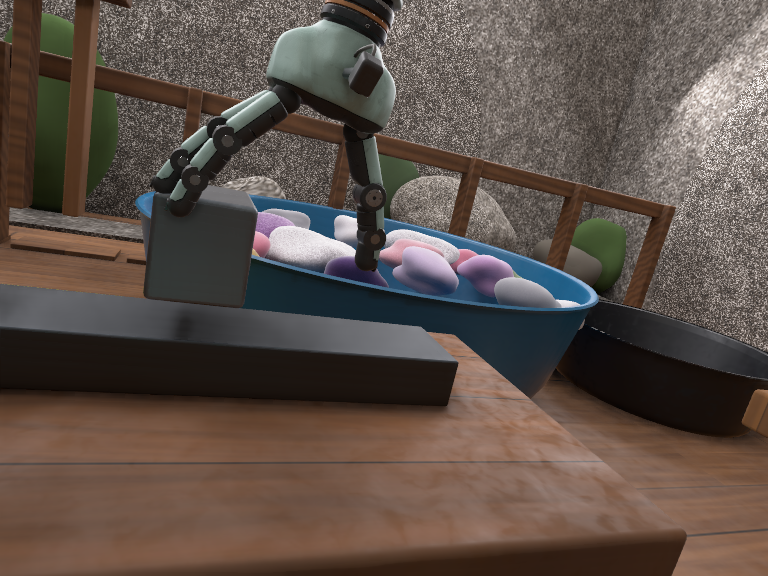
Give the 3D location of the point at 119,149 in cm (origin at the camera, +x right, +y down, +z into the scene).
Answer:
(-141.3, -74.0, 266.2)

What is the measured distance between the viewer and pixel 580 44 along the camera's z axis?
3.315 meters

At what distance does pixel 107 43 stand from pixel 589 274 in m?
3.046

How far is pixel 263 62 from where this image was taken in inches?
108.57

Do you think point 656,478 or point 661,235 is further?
point 661,235

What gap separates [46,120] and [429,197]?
6.289 ft

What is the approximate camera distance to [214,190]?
0.526 metres

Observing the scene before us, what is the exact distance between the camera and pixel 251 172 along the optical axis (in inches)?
114.27

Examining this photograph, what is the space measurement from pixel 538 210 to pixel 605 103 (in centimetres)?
86.7

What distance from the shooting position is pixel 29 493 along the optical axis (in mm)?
337

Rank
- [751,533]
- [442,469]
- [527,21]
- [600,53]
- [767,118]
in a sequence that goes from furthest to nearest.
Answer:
[600,53] → [527,21] → [767,118] → [751,533] → [442,469]

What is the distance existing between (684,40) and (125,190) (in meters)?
3.510

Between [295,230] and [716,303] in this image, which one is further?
[716,303]

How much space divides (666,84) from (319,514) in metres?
3.756

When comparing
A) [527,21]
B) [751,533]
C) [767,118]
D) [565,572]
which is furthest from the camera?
[527,21]

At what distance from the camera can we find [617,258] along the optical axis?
3384 mm

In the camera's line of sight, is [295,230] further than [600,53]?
No

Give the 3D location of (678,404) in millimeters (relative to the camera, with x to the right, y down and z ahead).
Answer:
(861, 340, 1456)

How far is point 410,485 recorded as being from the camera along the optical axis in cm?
43.7

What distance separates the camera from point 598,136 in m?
3.560

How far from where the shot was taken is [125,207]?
2750mm

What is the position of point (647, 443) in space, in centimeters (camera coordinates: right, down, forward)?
(71.6, 42.3, 135.4)

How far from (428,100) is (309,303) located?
2.510 m
